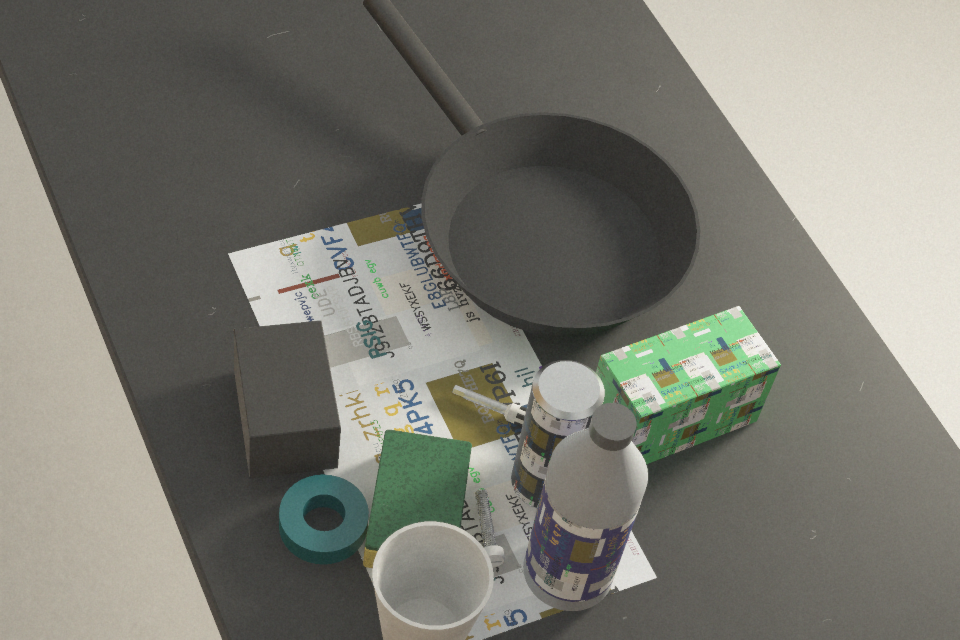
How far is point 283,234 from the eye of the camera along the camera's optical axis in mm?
1460

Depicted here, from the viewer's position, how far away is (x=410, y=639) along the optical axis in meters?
1.18

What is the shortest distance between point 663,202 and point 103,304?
490mm

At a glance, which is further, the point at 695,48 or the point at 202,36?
the point at 695,48

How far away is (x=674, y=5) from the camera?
2643 millimetres

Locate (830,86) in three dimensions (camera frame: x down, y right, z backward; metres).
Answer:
(-0.353, 0.530, -2.572)

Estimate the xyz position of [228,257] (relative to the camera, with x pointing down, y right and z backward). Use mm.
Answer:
(-53, -213, -1438)

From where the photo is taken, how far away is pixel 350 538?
1266 millimetres

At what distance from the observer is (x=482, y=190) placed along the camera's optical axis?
1.51 meters

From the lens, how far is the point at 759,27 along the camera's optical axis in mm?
2634

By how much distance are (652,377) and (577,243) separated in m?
0.21

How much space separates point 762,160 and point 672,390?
1222 mm

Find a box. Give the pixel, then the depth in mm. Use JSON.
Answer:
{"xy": [286, 399], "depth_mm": 1287}

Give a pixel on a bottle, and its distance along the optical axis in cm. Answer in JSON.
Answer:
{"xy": [586, 511], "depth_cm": 115.8}

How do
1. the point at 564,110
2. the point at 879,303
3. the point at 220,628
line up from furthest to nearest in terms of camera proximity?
the point at 879,303 → the point at 564,110 → the point at 220,628

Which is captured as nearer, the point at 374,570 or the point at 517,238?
the point at 374,570

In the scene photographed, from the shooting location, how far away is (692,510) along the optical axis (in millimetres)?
1337

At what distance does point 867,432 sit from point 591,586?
30.3 centimetres

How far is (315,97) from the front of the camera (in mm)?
1561
